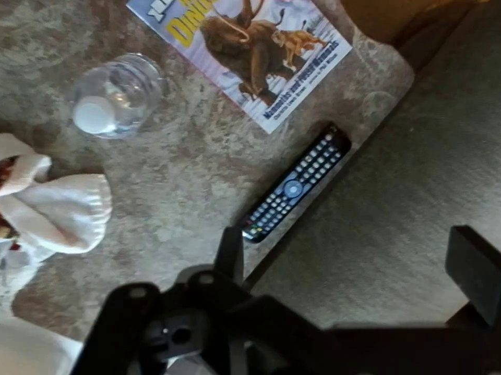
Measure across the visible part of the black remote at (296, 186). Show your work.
Real span ≈ 4.4 cm
Edge pixels: (283, 174), (305, 195)
Span in the image = √((305 − 283)² + (195 − 174)²) = 30 px
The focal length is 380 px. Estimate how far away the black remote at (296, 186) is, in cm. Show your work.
Depth = focal length × real span ÷ span in the image = 380 × 4.4 ÷ 30 = 55.7 cm
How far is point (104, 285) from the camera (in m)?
0.60
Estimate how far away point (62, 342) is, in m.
0.64
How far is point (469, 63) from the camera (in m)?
0.45
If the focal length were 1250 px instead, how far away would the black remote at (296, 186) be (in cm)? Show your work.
Depth = focal length × real span ÷ span in the image = 1250 × 4.4 ÷ 30 = 183.3 cm
